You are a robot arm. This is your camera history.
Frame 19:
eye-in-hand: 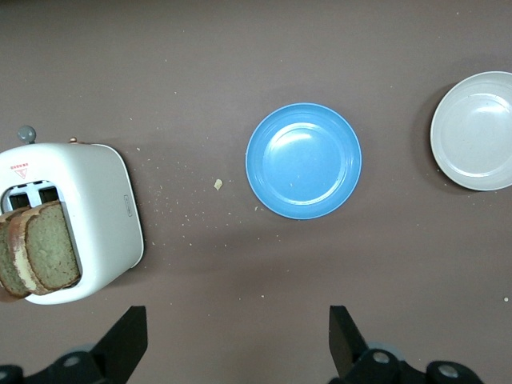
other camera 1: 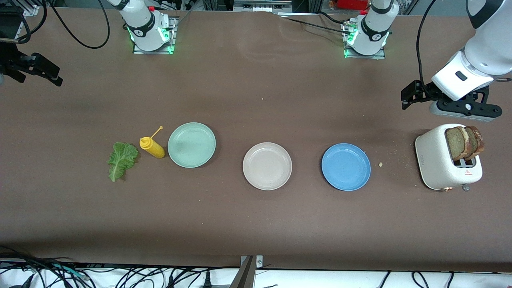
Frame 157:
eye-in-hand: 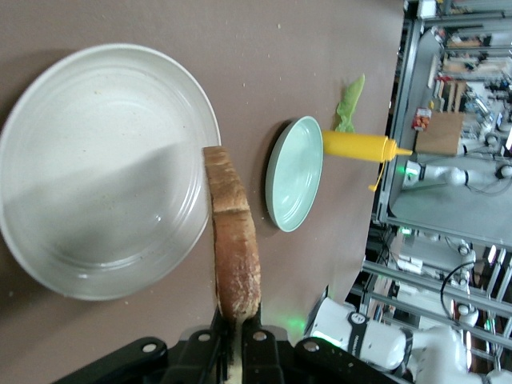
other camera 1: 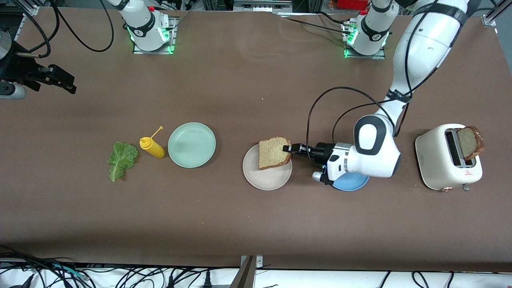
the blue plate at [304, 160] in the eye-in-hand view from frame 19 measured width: 20 cm.
